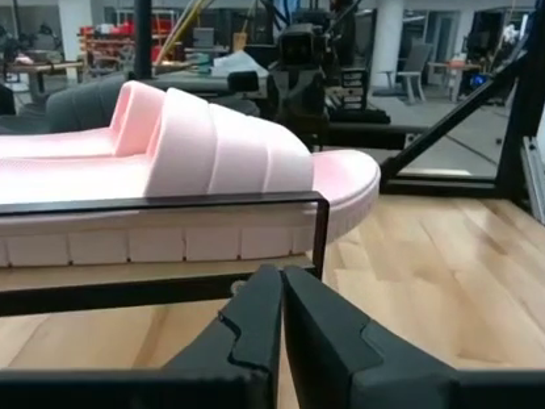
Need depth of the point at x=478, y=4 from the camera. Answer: 388.1 cm
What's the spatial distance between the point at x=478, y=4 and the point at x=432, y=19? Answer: 40.5 cm
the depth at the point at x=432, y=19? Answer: 390.5 cm
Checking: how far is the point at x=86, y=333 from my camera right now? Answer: 36.9 cm
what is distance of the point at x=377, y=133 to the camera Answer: 107.1 cm
